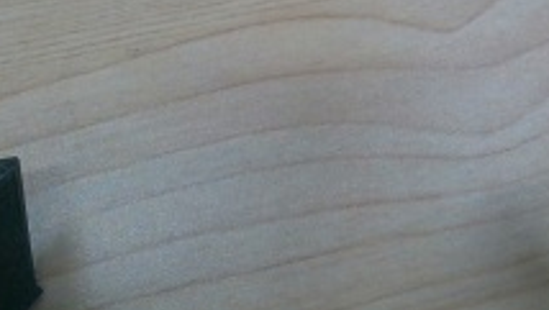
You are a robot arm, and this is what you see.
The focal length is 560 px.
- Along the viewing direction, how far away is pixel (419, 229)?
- 4.0 in
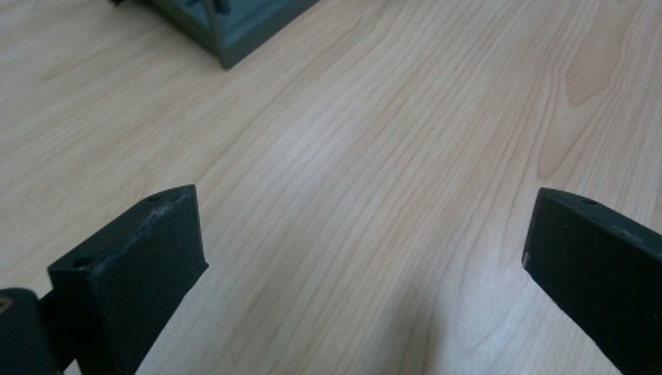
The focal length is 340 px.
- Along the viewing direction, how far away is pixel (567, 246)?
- 3.0 in
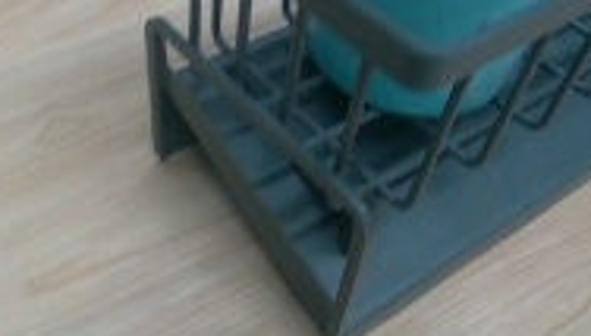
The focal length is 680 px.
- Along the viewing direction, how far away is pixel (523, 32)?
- 5.4 in
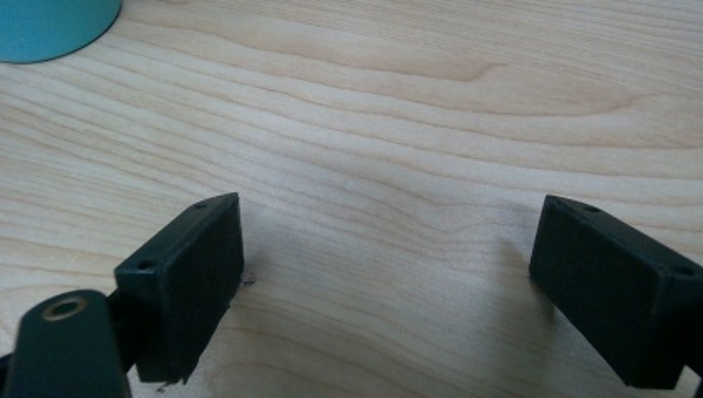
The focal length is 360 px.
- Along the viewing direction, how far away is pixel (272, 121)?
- 4.9 in
